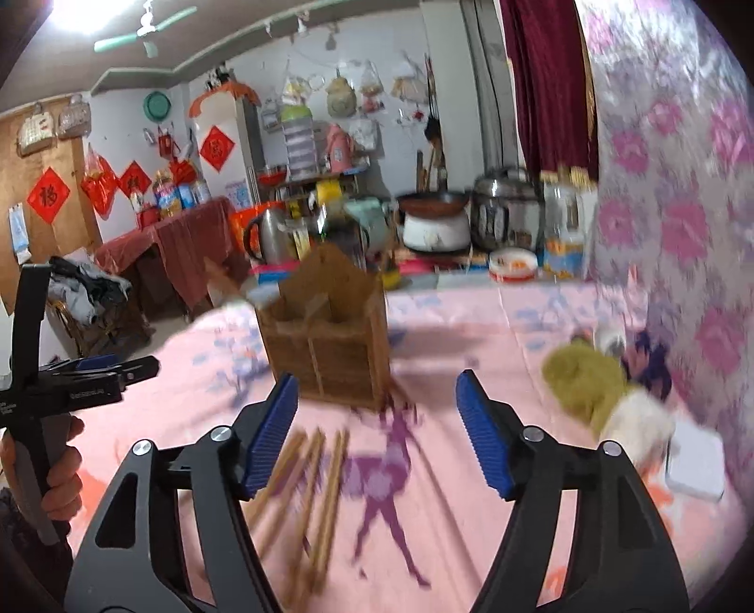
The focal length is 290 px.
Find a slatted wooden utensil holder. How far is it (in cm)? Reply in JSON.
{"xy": [325, 326], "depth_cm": 31.5}
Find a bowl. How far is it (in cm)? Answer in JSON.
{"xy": [509, 264], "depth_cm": 63.9}
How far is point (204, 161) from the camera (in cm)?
209.1
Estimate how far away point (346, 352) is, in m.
0.316
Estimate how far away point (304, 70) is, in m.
1.900
